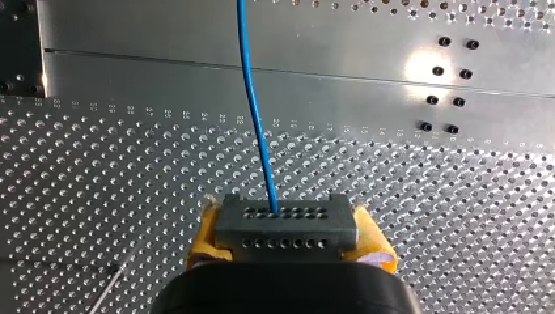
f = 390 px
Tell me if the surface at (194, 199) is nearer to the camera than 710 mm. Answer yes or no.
yes
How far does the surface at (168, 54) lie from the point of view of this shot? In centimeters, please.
41.4
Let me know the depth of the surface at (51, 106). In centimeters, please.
43.0
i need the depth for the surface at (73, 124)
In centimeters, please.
43.6
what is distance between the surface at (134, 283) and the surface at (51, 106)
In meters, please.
0.235
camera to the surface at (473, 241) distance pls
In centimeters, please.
48.6
